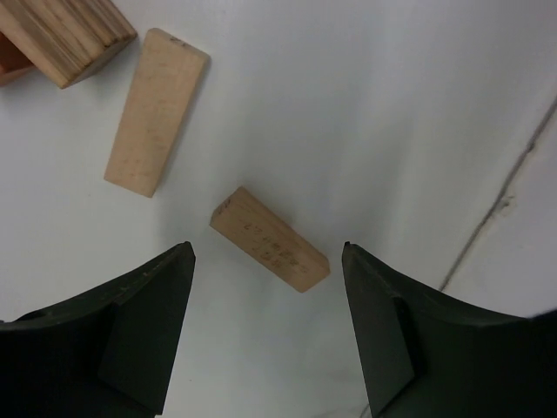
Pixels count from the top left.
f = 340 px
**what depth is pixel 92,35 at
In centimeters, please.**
Its depth is about 12.4 centimeters.

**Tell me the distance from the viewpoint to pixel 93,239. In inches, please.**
Pixel 93,239 sits about 8.0 inches away.

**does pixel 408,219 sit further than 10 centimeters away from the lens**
Yes.

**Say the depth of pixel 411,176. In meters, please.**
It's about 0.186 meters away.

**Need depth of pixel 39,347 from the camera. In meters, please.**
Roughly 0.055 meters from the viewpoint.

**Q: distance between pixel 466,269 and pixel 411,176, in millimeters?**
Just about 83 millimeters.

